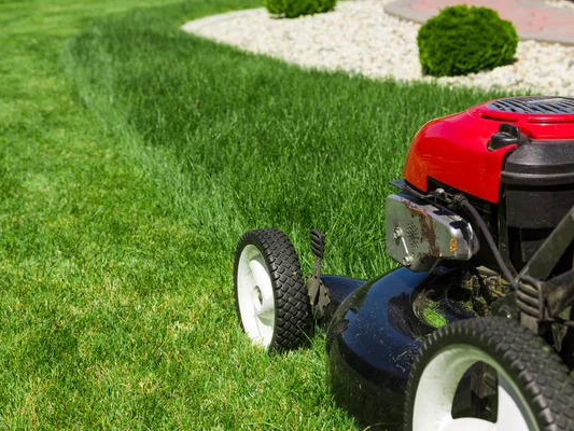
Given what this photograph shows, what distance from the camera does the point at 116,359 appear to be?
2.52 metres

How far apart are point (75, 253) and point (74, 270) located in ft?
0.75

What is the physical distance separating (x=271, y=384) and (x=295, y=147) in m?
2.18

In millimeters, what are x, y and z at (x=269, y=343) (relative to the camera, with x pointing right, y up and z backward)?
(-56, -413, -2539)

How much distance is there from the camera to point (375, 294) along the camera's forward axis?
219cm

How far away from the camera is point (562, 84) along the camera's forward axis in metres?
6.06

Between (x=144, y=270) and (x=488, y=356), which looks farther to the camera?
(x=144, y=270)

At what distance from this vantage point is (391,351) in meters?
1.96

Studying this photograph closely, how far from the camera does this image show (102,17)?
14.6 m

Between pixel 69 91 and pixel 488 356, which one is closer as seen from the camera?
pixel 488 356

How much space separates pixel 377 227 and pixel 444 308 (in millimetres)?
1080

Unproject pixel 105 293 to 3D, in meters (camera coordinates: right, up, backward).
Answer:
(-0.71, -0.31, -3.06)

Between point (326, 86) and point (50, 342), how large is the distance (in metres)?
4.06

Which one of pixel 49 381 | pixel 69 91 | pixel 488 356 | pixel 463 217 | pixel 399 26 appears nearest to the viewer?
pixel 488 356

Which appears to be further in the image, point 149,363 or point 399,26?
point 399,26

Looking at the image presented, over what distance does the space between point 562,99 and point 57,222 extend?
108 inches

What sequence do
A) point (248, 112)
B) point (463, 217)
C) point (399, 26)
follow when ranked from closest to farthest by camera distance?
point (463, 217) → point (248, 112) → point (399, 26)

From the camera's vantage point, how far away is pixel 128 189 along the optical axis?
4486 millimetres

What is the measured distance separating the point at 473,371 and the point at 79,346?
4.92 ft

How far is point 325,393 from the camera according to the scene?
2.22 meters

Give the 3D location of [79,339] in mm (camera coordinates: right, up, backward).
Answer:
(-708, -424, -2670)

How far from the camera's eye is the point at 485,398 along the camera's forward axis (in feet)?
5.21

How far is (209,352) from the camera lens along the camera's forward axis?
101 inches
